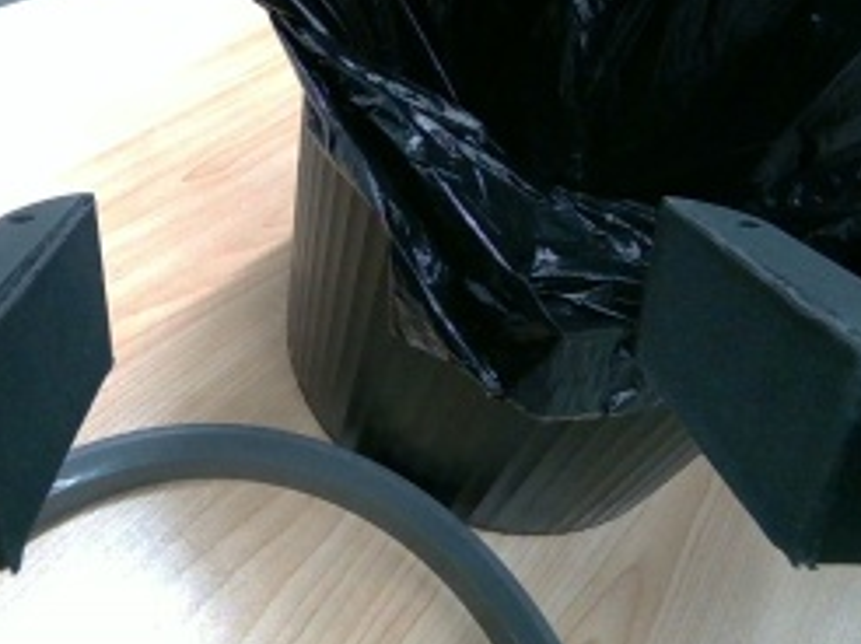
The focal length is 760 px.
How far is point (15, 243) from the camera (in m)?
0.091
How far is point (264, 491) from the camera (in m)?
0.302
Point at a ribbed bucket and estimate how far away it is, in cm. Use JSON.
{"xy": [530, 477], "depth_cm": 26.8}
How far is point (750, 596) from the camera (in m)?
0.305
